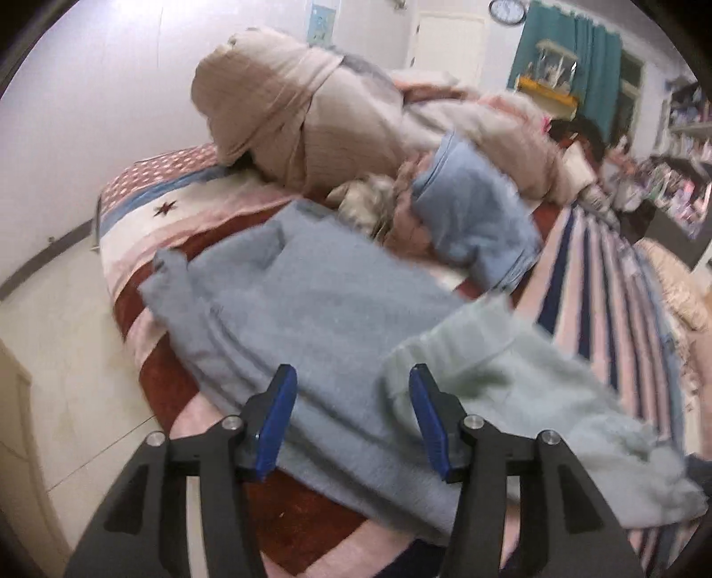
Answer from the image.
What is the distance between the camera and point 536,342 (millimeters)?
Seen from the camera, point 536,342 lies at a depth of 186 millimeters.
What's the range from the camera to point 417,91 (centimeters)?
The estimated depth of point 417,91 from the camera is 48.5 centimeters.
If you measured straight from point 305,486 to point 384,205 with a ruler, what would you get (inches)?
The distance from point 305,486 to point 384,205 is 11.8 inches.
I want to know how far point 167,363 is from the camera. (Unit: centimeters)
The camera sees point 167,363 at a depth of 19.1 centimeters.
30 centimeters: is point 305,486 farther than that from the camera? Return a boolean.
False
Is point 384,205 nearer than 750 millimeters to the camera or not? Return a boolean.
True
